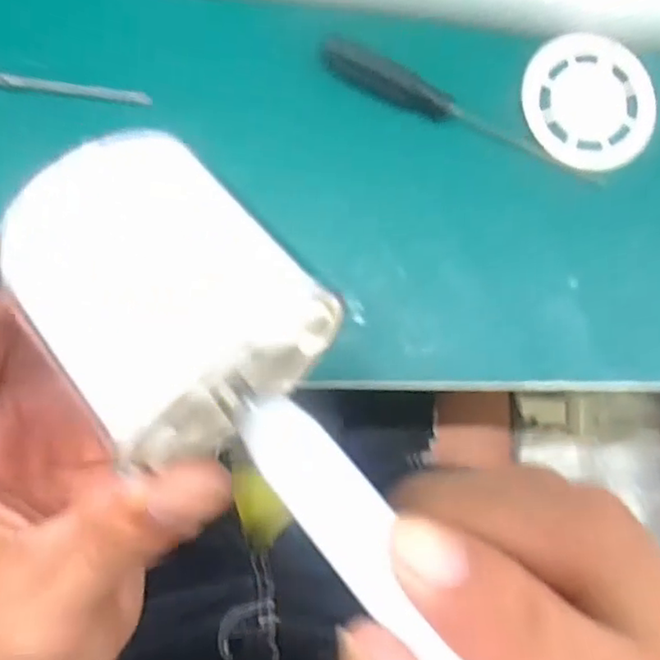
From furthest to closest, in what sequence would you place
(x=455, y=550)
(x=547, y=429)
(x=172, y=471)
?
1. (x=547, y=429)
2. (x=172, y=471)
3. (x=455, y=550)

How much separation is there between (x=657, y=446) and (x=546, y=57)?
664 millimetres

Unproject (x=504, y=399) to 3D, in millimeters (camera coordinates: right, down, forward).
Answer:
(151, 60, 519)

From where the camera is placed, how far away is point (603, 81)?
0.867ft

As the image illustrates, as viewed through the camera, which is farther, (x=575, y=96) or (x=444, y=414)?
(x=444, y=414)

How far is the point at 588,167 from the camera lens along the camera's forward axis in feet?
0.87

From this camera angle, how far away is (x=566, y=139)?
260 millimetres

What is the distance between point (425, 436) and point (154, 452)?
1.173ft

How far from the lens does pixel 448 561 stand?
0.10 meters

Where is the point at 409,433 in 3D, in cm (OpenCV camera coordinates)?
(6.0, 7.9, 45.8)

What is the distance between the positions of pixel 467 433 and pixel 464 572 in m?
0.43

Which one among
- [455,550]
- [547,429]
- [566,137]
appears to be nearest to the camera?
[455,550]

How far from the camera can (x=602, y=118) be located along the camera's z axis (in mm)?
263

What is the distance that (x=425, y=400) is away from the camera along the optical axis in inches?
18.27

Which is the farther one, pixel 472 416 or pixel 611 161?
pixel 472 416

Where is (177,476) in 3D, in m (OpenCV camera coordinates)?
(-0.033, 0.031, 0.129)

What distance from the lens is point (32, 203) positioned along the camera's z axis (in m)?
0.12

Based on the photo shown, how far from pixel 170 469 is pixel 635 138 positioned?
9.61 inches

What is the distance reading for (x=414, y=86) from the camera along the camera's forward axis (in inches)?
9.91

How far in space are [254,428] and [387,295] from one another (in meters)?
0.14

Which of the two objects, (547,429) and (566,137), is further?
(547,429)

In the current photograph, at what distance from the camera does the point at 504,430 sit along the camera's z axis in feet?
1.68

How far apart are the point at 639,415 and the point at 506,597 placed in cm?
77.6
